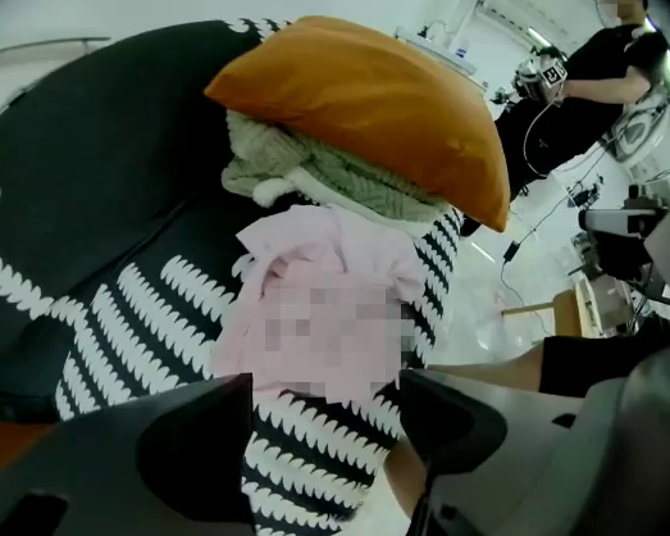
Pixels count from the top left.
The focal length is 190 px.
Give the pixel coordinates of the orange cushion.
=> (363, 108)
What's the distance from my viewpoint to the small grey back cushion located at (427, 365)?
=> no small grey back cushion in this image
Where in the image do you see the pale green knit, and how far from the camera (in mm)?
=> (297, 171), 328 millimetres
